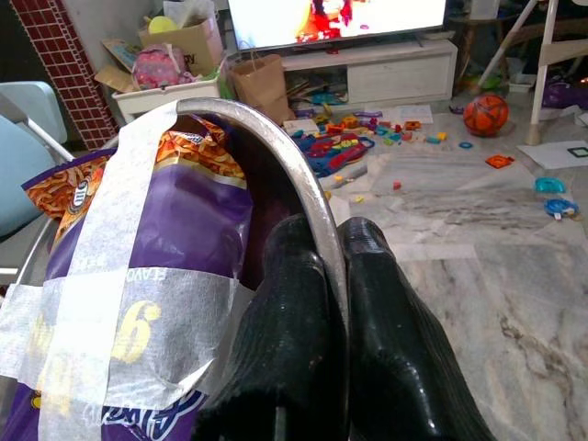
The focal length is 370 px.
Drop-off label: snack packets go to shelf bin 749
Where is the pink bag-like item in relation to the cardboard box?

The pink bag-like item is next to the cardboard box, in front of it.

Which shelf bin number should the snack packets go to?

Bin 749

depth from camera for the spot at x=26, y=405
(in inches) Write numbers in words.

Five inches

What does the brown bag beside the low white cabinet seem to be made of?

It seems to be made of paper.

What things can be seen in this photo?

There are purple snack packets, a black gripper, a curved metal rim, a television, a ball, scattered toys, a cardboard box and a paper bag.

